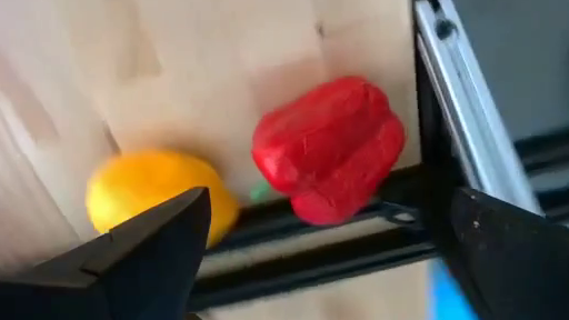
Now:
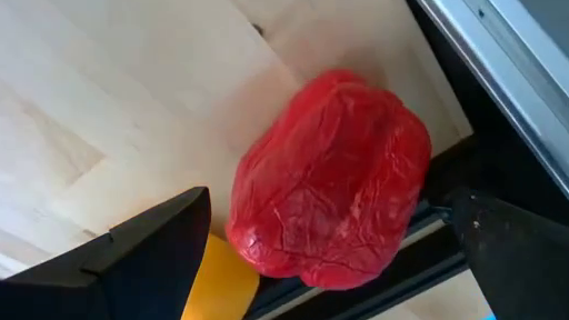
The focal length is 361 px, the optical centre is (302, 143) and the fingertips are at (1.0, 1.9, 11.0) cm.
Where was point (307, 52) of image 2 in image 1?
[341, 60]
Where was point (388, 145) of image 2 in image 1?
[382, 131]
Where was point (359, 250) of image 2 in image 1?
[339, 194]
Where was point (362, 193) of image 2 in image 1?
[356, 155]
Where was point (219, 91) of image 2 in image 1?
[270, 60]
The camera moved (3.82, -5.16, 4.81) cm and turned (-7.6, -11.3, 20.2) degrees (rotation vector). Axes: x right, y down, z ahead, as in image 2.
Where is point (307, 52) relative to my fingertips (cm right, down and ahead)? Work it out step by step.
Match in image 1: (341, 60)
Lens distortion: small
Without the rotation = (341, 60) rotated by (7.6, 11.3, -20.2) degrees = (374, -18)
Disparity in y = -18 - 52 = -70 px
Pixels from centre = -18 - 143 = -161 px
Depth = (focal length * move down - pixels from centre * move ahead) / disparity = (361 * (-5.16) - (-161) * 4.81) / (-70) = (-1862.76 - (-774.41)) / (-70) = -1088.35 / (-70) = 15.5 cm
Right of the camera = (x - centre x) * depth / focal length = (307 - 302) * 15.5 / 361 = 0.2 cm
Down from the camera = (y - centre y) * depth / focal length = (52 - 143) * 15.5 / 361 = -3.9 cm
Offset = (right, down, depth) - fingertips = (0.2, -3.9, 15.5) - (1.0, 1.9, 11.0) = (-0.8, -5.8, 4.5) cm
Between the fingers? no
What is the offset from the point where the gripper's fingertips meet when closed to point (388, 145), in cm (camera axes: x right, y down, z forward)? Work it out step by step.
Match in image 1: (382, 131)
Lens distortion: small
Without the rotation = (382, 131) rotated by (7.6, 11.3, -20.2) degrees = (443, 38)
Disparity in y = 38 - 145 = -107 px
Pixels from centre = 38 - 143 = -105 px
Depth = (focal length * move down - pixels from centre * move ahead) / disparity = (361 * (-5.16) - (-105) * 4.81) / (-107) = (-1862.76 - (-505.05)) / (-107) = -1357.71 / (-107) = 12.7 cm
Right of the camera = (x - centre x) * depth / focal length = (388 - 302) * 12.7 / 361 = 3.0 cm
Down from the camera = (y - centre y) * depth / focal length = (145 - 143) * 12.7 / 361 = 0.1 cm
Offset = (right, down, depth) - fingertips = (3.0, 0.1, 12.7) - (1.0, 1.9, 11.0) = (2.0, -1.8, 1.7) cm
Between the fingers? no
